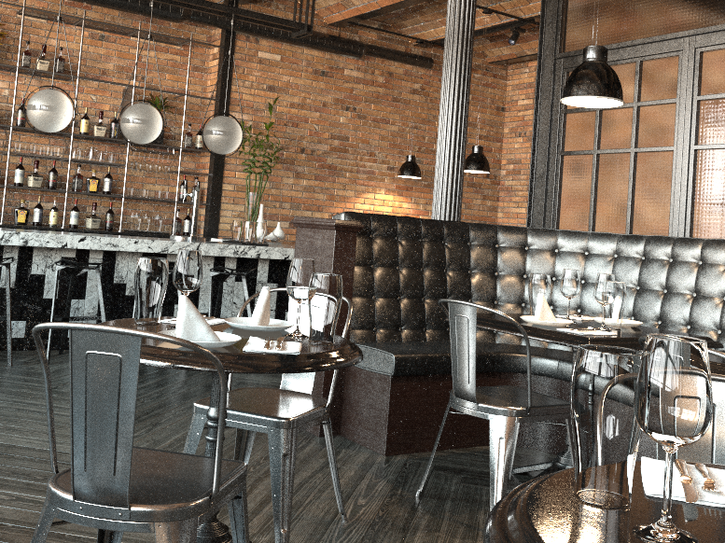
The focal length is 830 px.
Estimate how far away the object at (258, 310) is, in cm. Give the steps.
Endpoints: (225, 322), (288, 322)
Real size ≈ 20.7 cm
Apparent size = 288 − 225 = 63 px
Distance from the camera = focal length × real size / apparent size = 830 × 20.7 / 63 = 272.7 cm
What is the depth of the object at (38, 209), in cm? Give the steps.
Endpoints: (40, 196), (38, 226)
Real size ≈ 29.8 cm
Apparent size = √((40 − 38)² + (226 − 196)²) = 30 px
Distance from the camera = focal length × real size / apparent size = 830 × 29.8 / 30 = 824.5 cm
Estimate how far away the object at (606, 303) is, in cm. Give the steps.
Endpoints: (603, 273), (603, 328)
Real size ≈ 23.9 cm
Apparent size = 328 − 273 = 55 px
Distance from the camera = focal length × real size / apparent size = 830 × 23.9 / 55 = 360.7 cm
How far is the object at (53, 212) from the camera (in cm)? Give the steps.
Endpoints: (54, 199), (54, 228)
Real size ≈ 28.7 cm
Apparent size = 228 − 199 = 29 px
Distance from the camera = focal length × real size / apparent size = 830 × 28.7 / 29 = 821.4 cm
